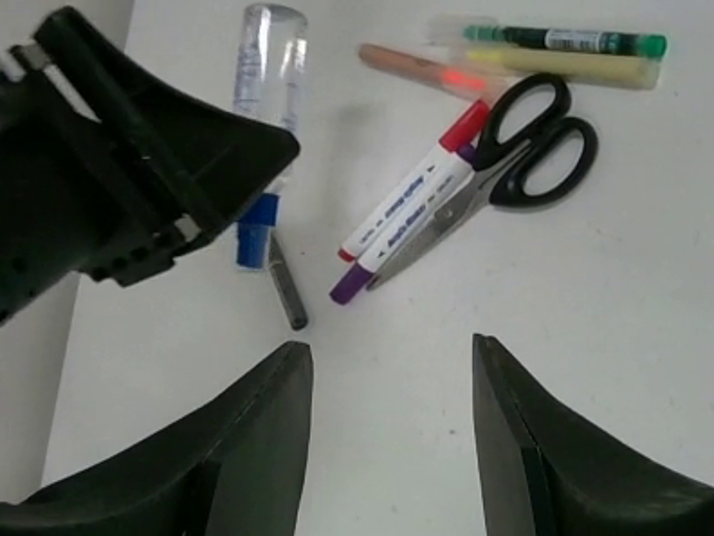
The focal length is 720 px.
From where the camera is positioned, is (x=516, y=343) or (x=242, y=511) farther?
(x=516, y=343)

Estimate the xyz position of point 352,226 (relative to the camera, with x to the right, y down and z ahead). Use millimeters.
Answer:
(-2, -25, 430)

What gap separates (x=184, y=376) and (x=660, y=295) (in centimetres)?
36.1

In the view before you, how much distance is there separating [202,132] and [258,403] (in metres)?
0.218

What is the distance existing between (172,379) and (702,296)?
0.395m

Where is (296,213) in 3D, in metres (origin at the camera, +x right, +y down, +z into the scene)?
(-0.039, -0.035, 0.470)

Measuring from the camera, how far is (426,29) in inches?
16.04

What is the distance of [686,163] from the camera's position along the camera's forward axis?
28.8 centimetres

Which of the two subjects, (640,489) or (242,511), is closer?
(640,489)

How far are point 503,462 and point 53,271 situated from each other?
0.712 feet

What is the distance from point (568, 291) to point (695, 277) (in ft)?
0.190

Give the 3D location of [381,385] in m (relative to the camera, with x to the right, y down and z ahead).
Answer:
(0.014, 0.065, 0.395)

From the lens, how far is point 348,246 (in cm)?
41.9

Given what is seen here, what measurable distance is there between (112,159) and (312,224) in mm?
200

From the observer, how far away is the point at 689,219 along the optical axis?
0.284 m

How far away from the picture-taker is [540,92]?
0.346 meters

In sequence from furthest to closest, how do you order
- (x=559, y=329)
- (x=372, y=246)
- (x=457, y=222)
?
(x=372, y=246) > (x=457, y=222) > (x=559, y=329)

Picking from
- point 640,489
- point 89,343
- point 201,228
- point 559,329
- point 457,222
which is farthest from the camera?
point 89,343

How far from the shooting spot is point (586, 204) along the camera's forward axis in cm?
31.9

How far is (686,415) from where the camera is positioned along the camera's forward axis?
0.274m

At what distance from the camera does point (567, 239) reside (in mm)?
324

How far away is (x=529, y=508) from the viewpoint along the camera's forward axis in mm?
72

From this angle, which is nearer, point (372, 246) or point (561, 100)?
point (561, 100)
